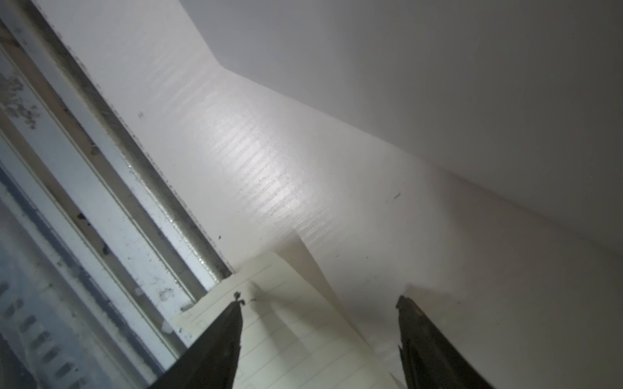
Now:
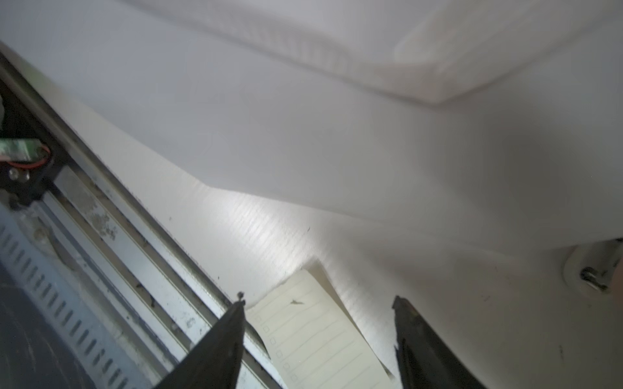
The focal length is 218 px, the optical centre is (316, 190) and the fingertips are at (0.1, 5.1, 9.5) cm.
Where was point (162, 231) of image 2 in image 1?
[126, 136]
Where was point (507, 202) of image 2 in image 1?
out of view
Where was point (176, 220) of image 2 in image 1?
[149, 121]
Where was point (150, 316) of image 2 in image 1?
[98, 269]
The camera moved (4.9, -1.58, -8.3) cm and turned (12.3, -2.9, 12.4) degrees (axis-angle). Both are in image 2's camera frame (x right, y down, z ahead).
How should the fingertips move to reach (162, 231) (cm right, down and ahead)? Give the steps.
Match in image 1: (126, 136)
Lens distortion: small
Corrected for the turn = (126, 136) rotated by (-12.3, 2.9, -12.4) degrees = (144, 223)
Shift in x = 144 - 162 = -18 px
Pixels from centre = 144 - 316 = -172 px
Depth = (focal length * move right - pixels from centre * move ahead) / shift = (218 * 4.9 - (-172) * (-8.3)) / (-18) = (1068.2 - 1427.6) / (-18) = -359.4 / (-18) = 20.0 cm
Right of the camera ~ -14.1 cm
Down from the camera ~ 3.6 cm
From the fingertips = (right, down, depth) - fingertips = (-14.1, 3.6, 20.0) - (0.1, 5.1, 9.5) = (-14.2, -1.5, 10.5) cm
Is that point where the fingertips would close? no
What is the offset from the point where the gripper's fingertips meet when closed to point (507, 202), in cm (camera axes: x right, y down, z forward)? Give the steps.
Match in image 1: out of view, so can't triangulate
Estimated depth ~ 16.0 cm
Right of the camera = (x - centre x) * depth / focal length = (507 - 316) * 16.0 / 218 = 14.0 cm
Down from the camera = (y - centre y) * depth / focal length = (202 - 190) * 16.0 / 218 = 0.9 cm
From the fingertips = (right, down, depth) - fingertips = (14.0, 0.9, 16.0) - (0.1, 5.1, 9.5) = (13.9, -4.2, 6.5) cm
Is that point where the fingertips would close? no
